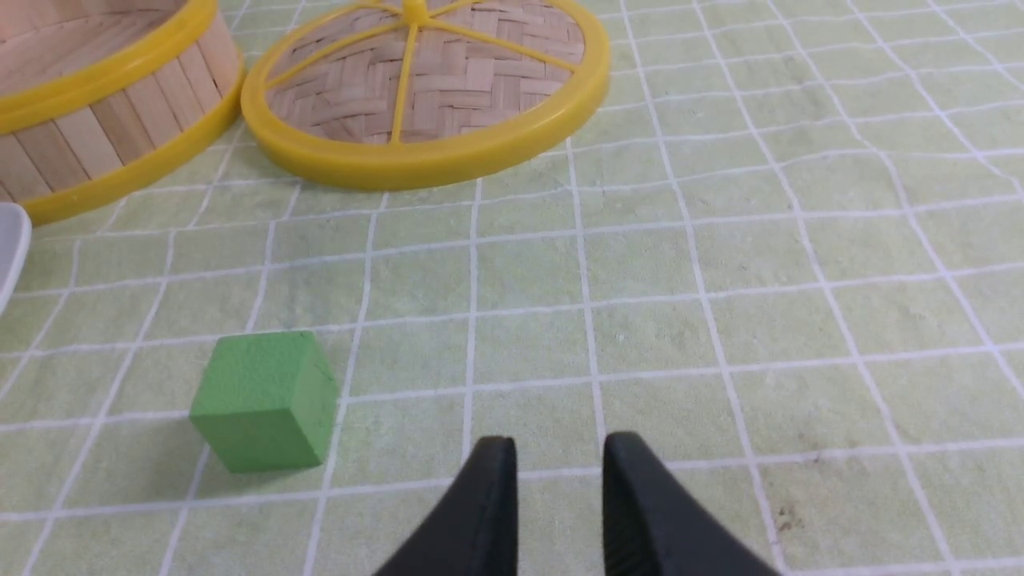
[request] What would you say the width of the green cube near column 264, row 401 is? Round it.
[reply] 5 cm
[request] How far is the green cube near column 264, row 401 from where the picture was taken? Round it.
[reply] 24 cm
